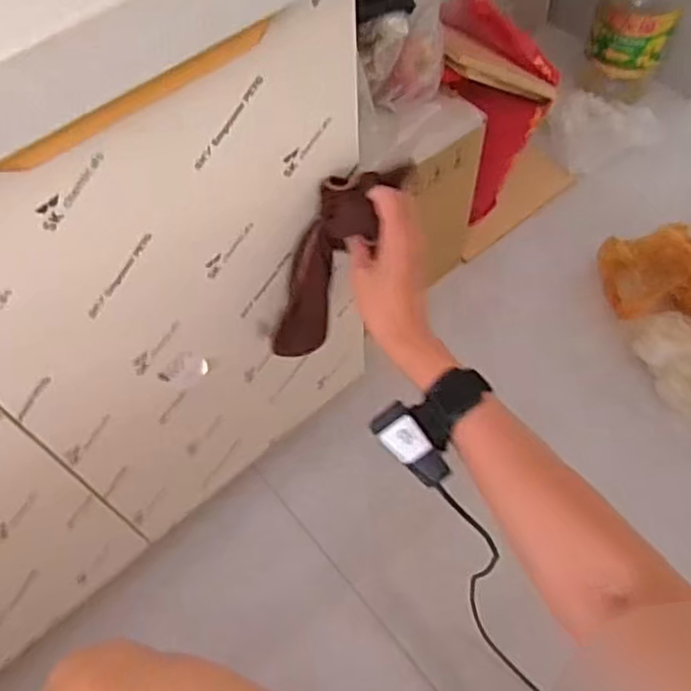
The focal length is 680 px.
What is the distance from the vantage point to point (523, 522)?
0.49m

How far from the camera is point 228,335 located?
66.6 centimetres

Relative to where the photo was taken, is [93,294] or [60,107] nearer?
[60,107]

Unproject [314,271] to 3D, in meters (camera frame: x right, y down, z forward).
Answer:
(-0.030, -0.072, 0.638)

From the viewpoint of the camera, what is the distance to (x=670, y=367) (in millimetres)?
1032

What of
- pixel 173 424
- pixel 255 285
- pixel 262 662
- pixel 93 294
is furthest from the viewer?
pixel 262 662

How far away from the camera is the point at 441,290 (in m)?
1.31

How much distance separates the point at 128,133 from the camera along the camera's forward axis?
1.357ft

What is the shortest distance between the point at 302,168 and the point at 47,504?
0.39 metres

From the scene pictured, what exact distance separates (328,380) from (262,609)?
35.7cm

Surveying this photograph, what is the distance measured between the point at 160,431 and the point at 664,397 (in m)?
0.76

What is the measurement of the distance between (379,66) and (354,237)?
1.201ft

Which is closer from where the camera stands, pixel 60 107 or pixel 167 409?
pixel 60 107

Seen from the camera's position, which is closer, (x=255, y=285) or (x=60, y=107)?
(x=60, y=107)

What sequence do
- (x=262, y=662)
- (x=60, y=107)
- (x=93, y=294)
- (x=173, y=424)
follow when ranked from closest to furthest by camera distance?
(x=60, y=107) → (x=93, y=294) → (x=173, y=424) → (x=262, y=662)

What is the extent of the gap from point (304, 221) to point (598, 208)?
972 millimetres

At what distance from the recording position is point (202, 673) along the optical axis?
1.652 feet

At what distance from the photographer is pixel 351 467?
104.5 cm

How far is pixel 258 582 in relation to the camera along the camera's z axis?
1.02m

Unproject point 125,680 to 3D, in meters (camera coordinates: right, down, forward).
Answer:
(-0.143, 0.215, 0.463)

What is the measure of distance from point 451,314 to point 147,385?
0.79m

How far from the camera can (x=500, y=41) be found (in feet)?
3.35

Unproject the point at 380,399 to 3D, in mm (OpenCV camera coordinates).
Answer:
(53, 79, 1043)
